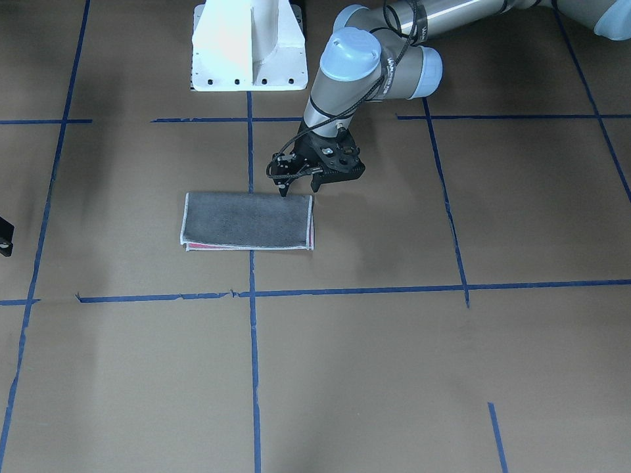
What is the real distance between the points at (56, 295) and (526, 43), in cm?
121.1
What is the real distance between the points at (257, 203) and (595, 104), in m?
0.838
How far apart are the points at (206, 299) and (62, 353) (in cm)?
26.0
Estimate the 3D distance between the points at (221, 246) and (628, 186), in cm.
86.8
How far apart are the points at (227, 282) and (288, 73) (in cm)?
51.3
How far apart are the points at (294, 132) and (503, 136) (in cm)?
46.7
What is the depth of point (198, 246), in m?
0.861
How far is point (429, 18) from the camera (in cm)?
75.9
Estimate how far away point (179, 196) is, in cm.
91.4
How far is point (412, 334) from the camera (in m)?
0.816
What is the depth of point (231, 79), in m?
1.019
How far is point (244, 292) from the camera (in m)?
0.837
